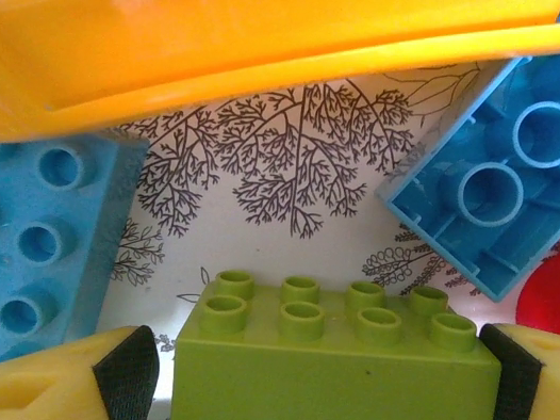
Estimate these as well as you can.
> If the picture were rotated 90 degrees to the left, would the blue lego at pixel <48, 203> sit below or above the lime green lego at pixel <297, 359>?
below
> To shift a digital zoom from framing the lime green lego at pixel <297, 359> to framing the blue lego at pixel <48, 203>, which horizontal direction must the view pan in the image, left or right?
left
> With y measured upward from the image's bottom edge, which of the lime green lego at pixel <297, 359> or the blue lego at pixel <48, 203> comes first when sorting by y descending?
the blue lego
